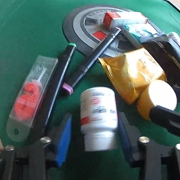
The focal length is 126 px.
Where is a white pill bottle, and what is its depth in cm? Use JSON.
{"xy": [98, 115], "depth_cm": 10.0}
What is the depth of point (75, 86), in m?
0.142
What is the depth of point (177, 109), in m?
0.153
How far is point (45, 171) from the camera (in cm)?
5.0
